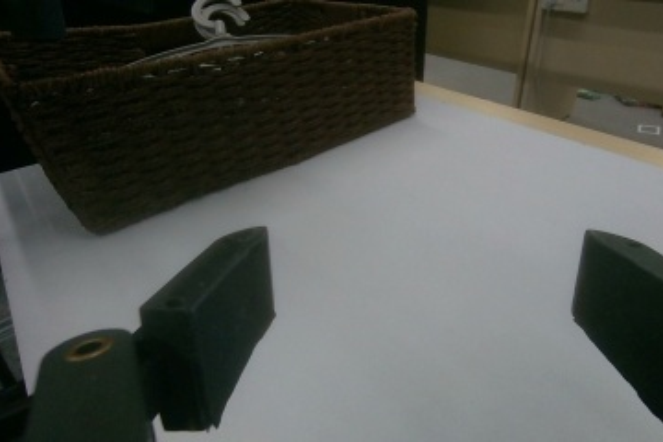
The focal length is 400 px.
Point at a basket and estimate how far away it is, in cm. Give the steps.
Location: (225, 102)
Opposite edges: (22, 135), (414, 90)
Size in the image = sqrt((414 - 22)^2 + (135 - 90)^2) = 395 px
Physical size ≈ 37.9 cm
Depth = focal length * physical size / size in the image = 400 * 37.9 / 395 = 38.4 cm
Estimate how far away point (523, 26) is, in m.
1.63
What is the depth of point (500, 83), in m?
2.26
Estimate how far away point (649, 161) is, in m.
0.45
